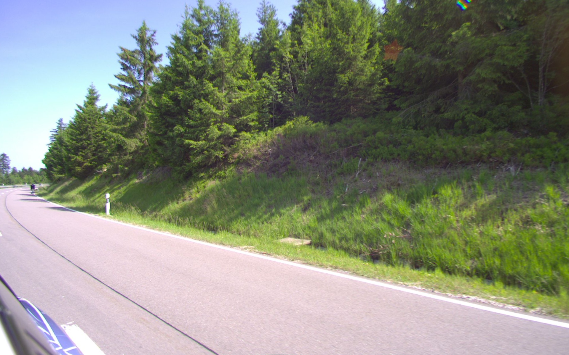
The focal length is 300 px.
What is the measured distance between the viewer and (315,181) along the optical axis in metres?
10.4

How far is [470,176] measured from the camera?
7.42 metres

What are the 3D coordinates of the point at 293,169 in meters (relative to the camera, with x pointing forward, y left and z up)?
(11.60, -0.54, 0.28)

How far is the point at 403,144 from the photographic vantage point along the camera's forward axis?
951 cm

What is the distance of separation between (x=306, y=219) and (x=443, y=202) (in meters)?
3.71

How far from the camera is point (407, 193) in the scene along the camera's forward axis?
8.00m

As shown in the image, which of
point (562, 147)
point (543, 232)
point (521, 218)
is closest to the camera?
point (543, 232)

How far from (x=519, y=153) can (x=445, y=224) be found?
303cm

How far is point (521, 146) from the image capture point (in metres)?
7.47

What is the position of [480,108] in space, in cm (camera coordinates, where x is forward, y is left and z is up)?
(985, -668, 221)

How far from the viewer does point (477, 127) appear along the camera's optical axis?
29.4 feet

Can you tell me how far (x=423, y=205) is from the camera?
7.29 m

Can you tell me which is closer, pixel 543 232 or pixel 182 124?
pixel 543 232

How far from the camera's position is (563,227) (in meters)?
5.57

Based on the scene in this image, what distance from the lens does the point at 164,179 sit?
18.6 m

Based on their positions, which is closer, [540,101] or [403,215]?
[403,215]

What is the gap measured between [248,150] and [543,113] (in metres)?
11.0

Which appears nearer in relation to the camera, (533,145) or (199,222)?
(533,145)

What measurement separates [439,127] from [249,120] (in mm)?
8841

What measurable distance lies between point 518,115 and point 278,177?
8021 millimetres

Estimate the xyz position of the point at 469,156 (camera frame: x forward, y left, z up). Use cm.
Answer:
(778, -498, 52)

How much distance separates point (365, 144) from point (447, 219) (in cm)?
430

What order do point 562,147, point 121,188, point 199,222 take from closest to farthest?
point 562,147 → point 199,222 → point 121,188
